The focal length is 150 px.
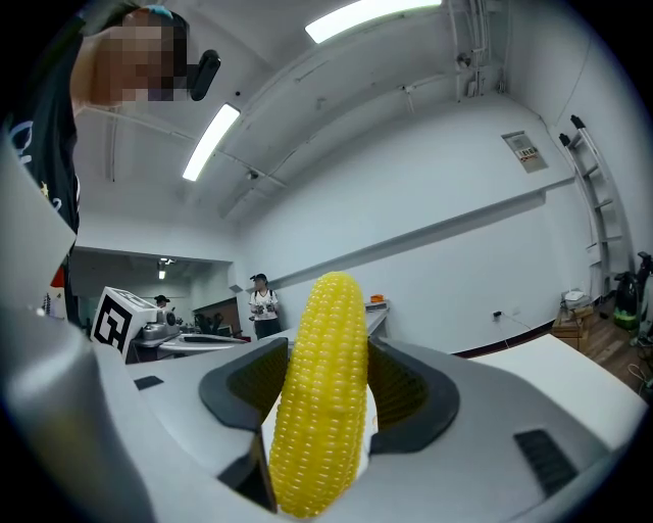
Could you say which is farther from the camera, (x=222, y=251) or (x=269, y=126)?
(x=222, y=251)

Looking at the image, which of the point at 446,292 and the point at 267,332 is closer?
the point at 446,292

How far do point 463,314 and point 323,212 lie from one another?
207.5 centimetres

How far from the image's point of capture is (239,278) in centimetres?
300.1

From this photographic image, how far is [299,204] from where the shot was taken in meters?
2.353

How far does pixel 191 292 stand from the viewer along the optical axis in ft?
18.379

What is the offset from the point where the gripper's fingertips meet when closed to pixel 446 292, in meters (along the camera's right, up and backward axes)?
(1.231, -0.271, -1.232)

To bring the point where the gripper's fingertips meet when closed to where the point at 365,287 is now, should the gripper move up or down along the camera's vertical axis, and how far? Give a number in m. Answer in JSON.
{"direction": "down", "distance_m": 0.266}

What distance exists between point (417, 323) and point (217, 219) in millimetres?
4007

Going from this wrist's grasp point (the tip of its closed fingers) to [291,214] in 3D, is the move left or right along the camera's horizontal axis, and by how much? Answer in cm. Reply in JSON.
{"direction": "left", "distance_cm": 58.2}

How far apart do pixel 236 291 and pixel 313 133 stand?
11.055 ft

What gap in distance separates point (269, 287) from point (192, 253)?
161.6cm

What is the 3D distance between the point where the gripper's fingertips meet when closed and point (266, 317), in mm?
2601

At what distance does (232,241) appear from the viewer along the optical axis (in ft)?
10.144

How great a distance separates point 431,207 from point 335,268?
4.427ft

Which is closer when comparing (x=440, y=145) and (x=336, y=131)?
(x=440, y=145)

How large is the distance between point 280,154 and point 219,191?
1.442 meters

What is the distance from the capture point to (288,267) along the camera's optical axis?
2.407 m

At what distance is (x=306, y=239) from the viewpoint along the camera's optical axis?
223.4 cm

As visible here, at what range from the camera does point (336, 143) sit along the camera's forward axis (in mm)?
1961

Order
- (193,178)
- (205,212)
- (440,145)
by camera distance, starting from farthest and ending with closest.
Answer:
(205,212), (193,178), (440,145)

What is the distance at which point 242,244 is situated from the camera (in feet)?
10.496

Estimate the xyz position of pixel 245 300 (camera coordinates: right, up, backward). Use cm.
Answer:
(-172.1, -83.6, -296.9)

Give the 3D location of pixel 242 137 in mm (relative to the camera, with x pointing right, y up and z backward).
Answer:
(-1205, 1757, -1676)

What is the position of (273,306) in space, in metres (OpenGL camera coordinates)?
(-0.877, -0.755, -2.407)

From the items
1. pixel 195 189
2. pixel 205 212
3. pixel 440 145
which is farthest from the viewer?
pixel 205 212

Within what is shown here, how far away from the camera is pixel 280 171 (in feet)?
7.432
